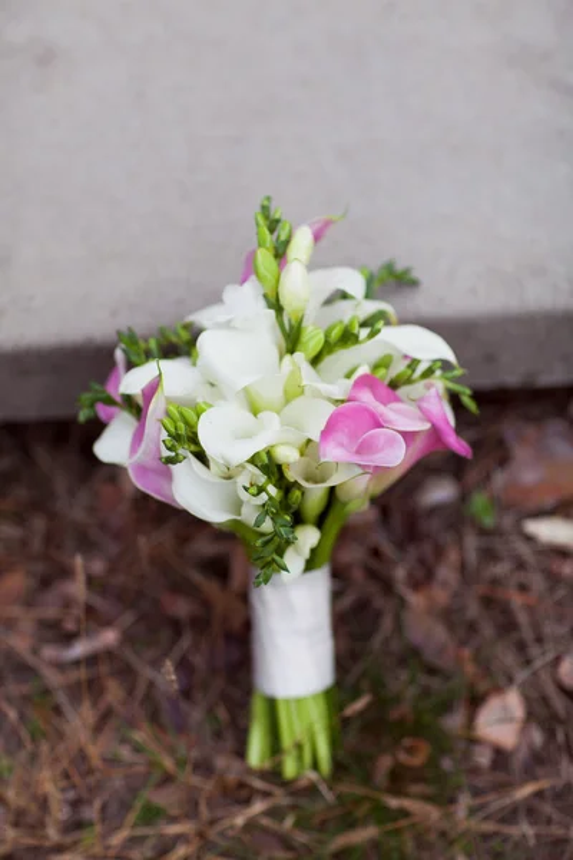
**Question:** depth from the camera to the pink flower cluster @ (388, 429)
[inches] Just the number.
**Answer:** 33.8

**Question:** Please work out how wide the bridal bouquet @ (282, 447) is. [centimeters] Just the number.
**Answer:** 22.6

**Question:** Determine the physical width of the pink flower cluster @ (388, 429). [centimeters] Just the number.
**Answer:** 7.6

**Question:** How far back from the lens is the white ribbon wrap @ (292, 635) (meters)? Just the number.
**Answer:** 1.006

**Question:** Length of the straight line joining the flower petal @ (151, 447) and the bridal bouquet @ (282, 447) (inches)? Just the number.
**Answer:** 3.5

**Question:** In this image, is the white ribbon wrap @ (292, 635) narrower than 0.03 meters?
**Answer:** nope

